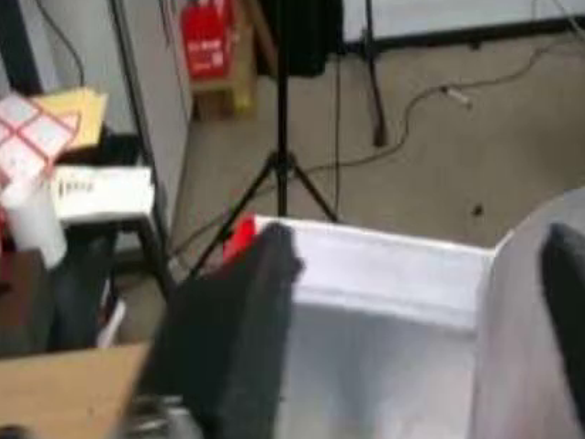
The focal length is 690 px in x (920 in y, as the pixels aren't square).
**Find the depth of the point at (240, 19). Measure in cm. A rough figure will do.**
Roughly 240cm.

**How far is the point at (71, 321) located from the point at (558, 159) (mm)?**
It's about 1606mm.

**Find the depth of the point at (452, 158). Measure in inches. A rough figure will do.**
Its depth is about 85in.

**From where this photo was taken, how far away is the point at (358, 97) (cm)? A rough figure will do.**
It's about 245cm away.

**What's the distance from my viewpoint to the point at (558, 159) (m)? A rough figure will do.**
Depth: 2.10m.

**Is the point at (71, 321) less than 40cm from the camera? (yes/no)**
No

